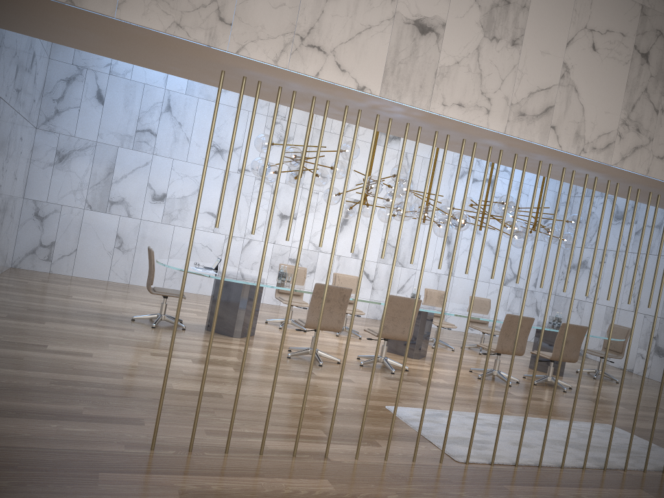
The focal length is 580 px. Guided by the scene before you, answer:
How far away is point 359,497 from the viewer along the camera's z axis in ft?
11.7

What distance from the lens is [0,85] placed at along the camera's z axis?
23.0ft

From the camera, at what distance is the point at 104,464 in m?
3.34

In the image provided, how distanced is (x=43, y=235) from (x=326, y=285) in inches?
321

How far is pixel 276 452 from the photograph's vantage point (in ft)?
13.1

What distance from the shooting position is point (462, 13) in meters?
3.88

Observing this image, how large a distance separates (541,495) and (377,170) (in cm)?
903

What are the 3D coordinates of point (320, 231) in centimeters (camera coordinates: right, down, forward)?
(-24, -36, 1213)

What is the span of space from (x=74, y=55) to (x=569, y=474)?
10084mm

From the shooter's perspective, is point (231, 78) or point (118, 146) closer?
point (231, 78)

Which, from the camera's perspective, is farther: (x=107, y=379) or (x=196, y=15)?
(x=107, y=379)

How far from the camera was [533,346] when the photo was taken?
9.96m

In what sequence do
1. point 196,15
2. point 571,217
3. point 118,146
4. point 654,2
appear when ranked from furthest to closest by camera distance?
point 118,146, point 571,217, point 654,2, point 196,15

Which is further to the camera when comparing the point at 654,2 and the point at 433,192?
the point at 433,192

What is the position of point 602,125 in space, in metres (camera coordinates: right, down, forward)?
(2.06, -0.94, 4.37)

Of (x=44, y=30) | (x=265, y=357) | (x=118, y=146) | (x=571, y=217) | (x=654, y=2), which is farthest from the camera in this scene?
(x=118, y=146)

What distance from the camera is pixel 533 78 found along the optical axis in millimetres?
4118

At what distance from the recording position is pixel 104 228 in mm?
10656

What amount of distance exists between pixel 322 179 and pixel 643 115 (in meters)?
4.94

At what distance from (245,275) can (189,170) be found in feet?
13.0

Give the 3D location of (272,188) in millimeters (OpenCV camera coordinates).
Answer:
(-1221, -1234, 11708)

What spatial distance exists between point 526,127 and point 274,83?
1.82 meters

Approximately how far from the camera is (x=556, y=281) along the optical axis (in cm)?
1437
